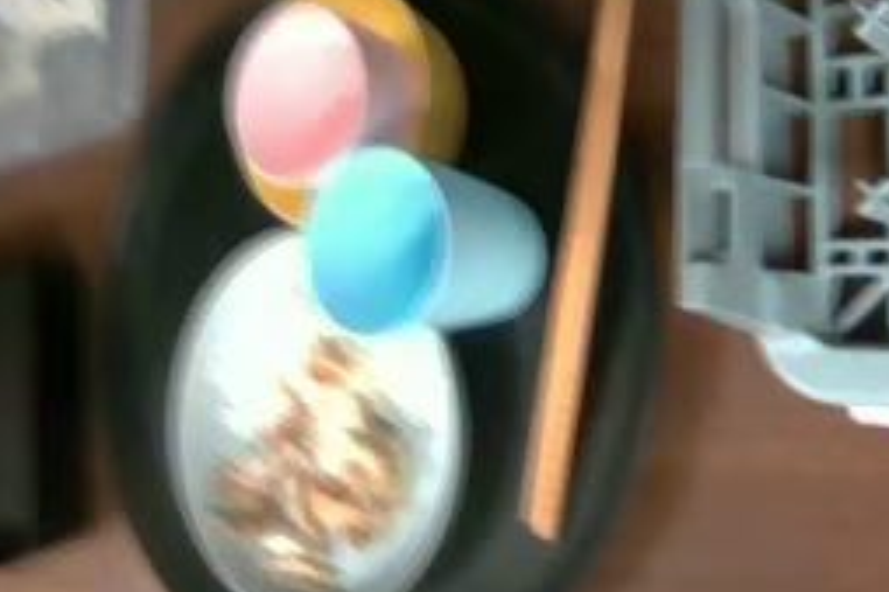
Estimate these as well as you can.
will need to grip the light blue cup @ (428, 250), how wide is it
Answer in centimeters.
about 6.6 centimeters

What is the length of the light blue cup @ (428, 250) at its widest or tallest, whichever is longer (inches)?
about 3.9 inches

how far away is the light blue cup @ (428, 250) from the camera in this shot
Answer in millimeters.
about 480 millimeters

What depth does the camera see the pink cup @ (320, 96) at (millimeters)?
about 520 millimeters

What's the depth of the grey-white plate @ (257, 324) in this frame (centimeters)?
about 58.3 centimeters

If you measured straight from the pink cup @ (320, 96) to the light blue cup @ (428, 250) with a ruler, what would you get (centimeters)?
about 9.2 centimeters

